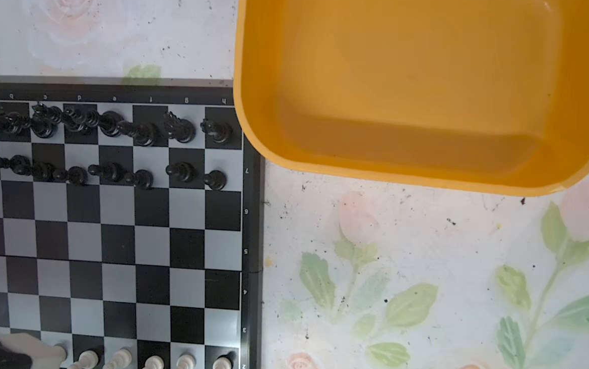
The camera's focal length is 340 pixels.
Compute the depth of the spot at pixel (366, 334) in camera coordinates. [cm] That's 28.3 centimeters.
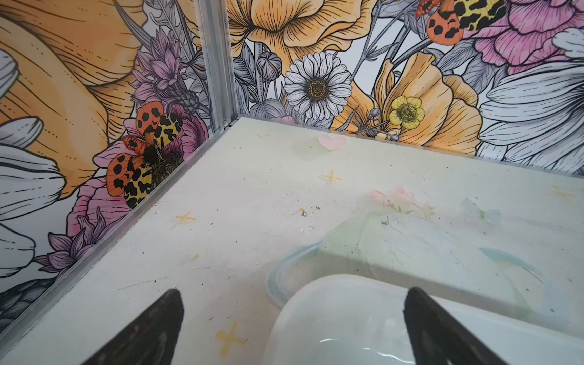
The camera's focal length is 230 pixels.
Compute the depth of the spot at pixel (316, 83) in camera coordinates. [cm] That's 42.7 centimeters.
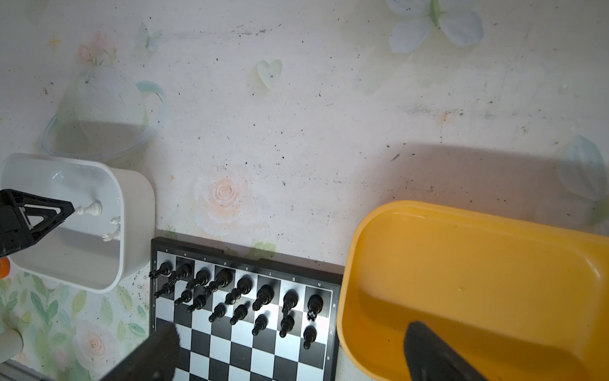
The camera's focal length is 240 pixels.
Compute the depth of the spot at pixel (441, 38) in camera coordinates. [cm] That's 26.3 centimeters.
